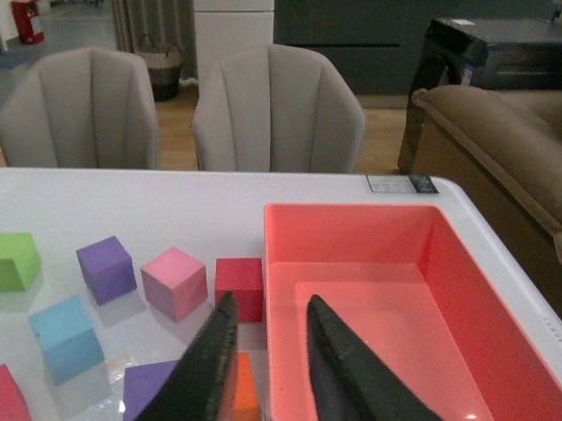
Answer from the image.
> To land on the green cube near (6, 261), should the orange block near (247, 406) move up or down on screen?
Up.
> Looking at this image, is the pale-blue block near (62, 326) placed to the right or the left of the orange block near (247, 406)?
Left.
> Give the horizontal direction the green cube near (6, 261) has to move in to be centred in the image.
Right.
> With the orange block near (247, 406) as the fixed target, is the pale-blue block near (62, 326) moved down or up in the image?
Down.
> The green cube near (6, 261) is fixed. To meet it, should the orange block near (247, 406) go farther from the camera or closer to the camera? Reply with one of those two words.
Farther.
